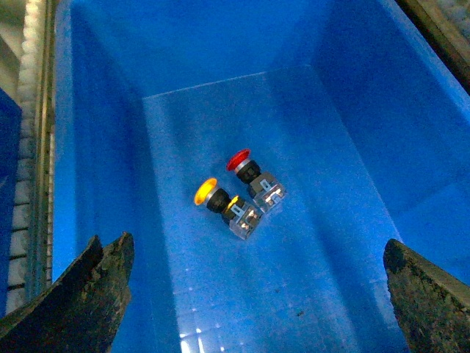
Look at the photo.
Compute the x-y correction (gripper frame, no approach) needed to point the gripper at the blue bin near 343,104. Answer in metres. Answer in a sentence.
To center the blue bin near 343,104 on the tool axis, the gripper moves 0.146 metres to the right and 0.046 metres down.

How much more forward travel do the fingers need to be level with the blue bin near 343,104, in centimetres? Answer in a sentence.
Only counting the approach direction, the blue bin near 343,104 is forward of the fingertip plane by 34.0 centimetres.

